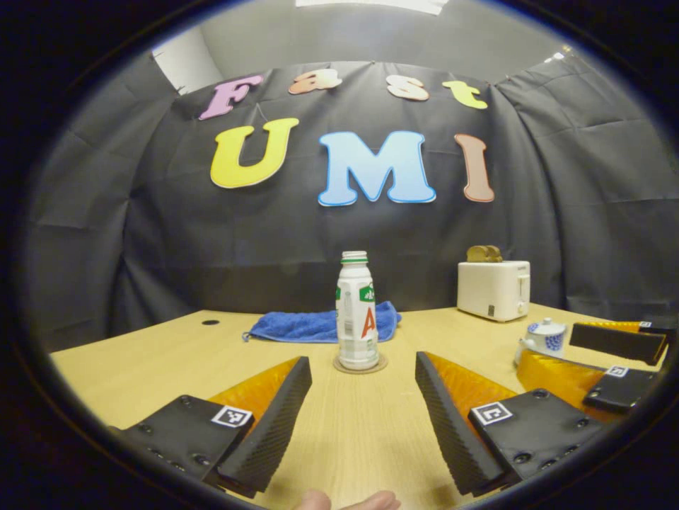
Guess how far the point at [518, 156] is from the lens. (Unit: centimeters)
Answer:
70.0 centimeters
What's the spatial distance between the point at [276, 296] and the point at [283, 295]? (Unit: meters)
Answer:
0.026 meters
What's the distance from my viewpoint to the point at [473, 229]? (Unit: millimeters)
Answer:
698 millimeters
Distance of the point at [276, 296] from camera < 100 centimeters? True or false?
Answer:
true
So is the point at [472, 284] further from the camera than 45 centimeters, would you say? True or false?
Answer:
true
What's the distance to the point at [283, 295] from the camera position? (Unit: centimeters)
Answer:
72.5 centimeters
